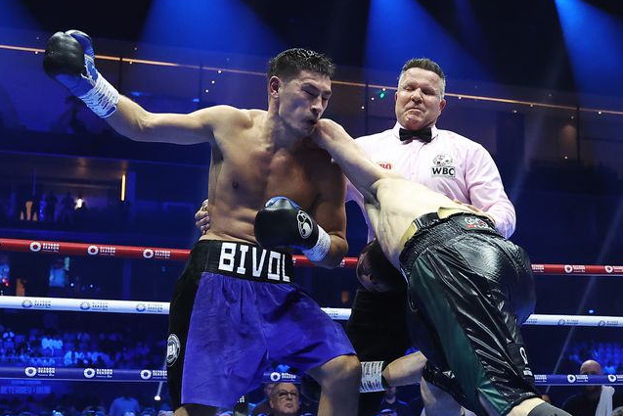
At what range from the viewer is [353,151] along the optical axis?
2456mm

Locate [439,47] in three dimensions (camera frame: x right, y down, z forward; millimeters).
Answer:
(2164, -2702, 15536)

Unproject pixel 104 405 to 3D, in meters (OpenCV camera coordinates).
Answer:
(-2.50, 2.40, 11.37)

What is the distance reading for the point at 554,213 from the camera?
15.8 m

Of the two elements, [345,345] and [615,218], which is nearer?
[345,345]

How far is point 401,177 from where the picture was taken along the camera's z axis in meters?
2.42

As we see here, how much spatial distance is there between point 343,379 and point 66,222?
39.7ft

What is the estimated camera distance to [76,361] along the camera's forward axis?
40.2ft

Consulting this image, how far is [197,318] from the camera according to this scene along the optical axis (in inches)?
95.3

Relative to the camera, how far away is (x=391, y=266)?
2528 millimetres

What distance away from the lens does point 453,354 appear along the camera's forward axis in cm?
193

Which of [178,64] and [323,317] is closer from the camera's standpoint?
[323,317]

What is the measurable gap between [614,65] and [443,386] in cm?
1525

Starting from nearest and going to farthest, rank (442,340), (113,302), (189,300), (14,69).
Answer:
(442,340) < (189,300) < (113,302) < (14,69)

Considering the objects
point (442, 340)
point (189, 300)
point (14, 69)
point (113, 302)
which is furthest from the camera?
point (14, 69)

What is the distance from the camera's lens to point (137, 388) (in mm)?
12020

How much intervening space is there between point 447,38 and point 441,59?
0.38 meters

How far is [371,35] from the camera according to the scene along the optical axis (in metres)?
15.3

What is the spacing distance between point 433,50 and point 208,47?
373 centimetres

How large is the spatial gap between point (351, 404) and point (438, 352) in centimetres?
49

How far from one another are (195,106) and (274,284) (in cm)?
1241

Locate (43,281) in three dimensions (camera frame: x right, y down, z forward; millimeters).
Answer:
(-3830, 1060, 13605)

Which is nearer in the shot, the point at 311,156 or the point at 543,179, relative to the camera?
the point at 311,156
